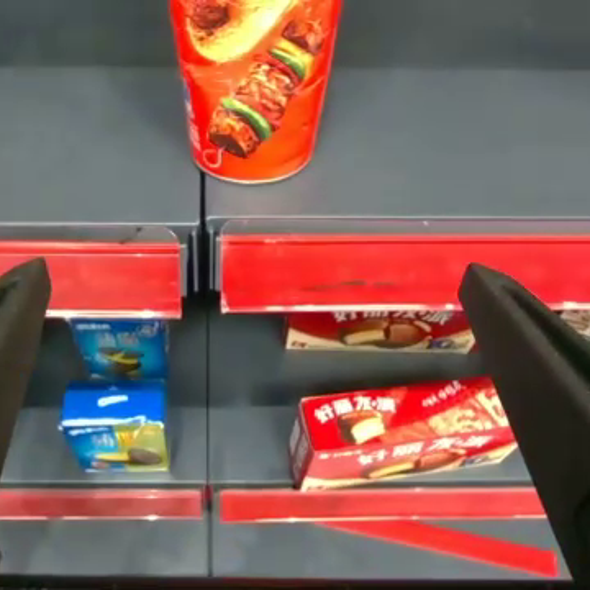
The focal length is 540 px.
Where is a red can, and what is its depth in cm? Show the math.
Pixel: (253, 82)
Opposite edges: (186, 92), (326, 92)
Size in the image = 326 - 186 = 140 px
True size ≈ 6.3 cm
Distance from the camera = focal length * true size / size in the image = 540 * 6.3 / 140 = 24.3 cm
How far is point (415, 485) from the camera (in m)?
0.531
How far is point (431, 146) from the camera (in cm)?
28.0
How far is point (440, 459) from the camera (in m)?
0.506
